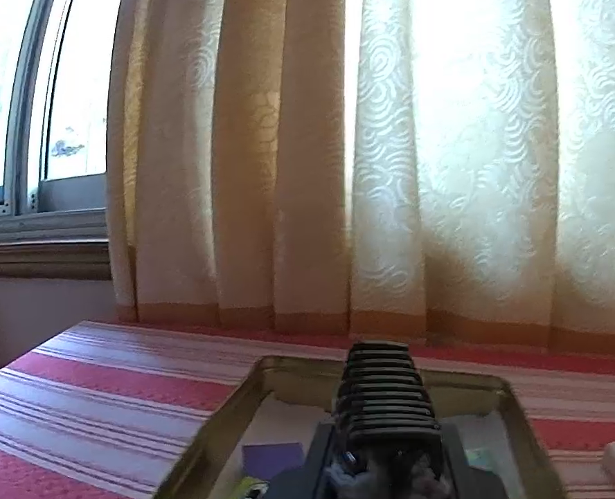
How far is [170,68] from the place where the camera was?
1.526 feet

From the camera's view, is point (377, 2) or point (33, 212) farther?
point (33, 212)

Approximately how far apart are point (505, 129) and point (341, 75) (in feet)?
0.620

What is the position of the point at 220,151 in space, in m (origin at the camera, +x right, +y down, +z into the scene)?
(-0.101, -0.113, 0.473)

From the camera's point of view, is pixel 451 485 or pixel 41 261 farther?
pixel 41 261

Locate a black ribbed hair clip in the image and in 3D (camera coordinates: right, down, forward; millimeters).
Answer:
(388, 403), at (20, 40, 103)

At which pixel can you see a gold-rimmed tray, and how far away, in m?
(190, 466), 0.199 m

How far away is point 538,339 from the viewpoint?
1.519 ft

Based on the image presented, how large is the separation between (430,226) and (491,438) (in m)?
0.296

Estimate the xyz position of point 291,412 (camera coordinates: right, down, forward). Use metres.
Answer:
(-0.015, 0.127, 0.317)

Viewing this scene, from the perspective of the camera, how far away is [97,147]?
730mm

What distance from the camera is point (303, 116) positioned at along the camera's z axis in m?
0.452

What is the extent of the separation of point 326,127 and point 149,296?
1.025 feet

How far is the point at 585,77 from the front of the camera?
16.13 inches

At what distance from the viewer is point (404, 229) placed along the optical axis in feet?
1.494

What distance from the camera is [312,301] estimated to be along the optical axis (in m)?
0.499

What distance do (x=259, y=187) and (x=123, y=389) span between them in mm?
262

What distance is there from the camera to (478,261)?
46.7cm

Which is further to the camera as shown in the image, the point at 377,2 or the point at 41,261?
the point at 41,261
